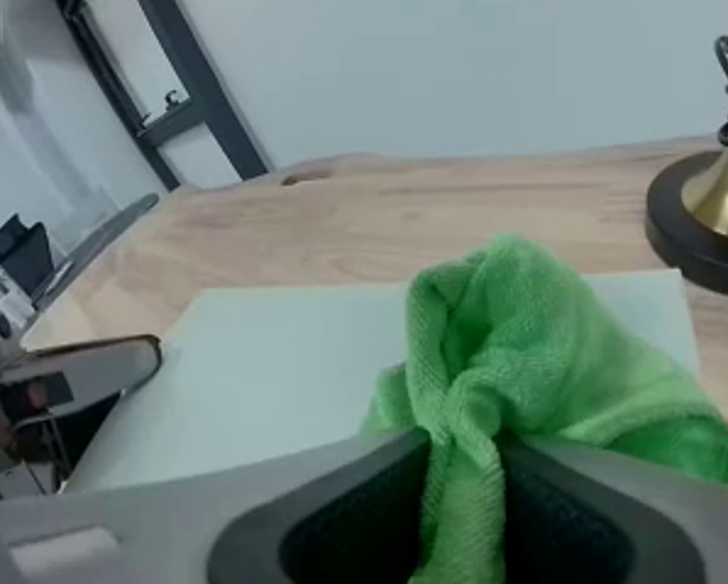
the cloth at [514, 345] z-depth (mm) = 100
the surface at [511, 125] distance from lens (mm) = 686
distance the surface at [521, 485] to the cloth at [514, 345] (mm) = 38
